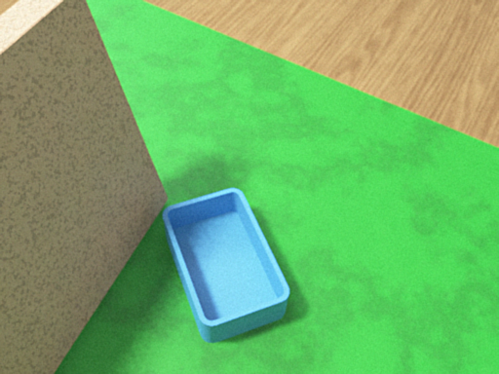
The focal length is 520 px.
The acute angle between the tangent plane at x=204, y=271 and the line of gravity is 90 deg.
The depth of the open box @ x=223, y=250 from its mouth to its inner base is 0.8 inches.
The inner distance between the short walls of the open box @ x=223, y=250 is 2.8 inches.
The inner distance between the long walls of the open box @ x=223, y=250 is 1.7 inches.
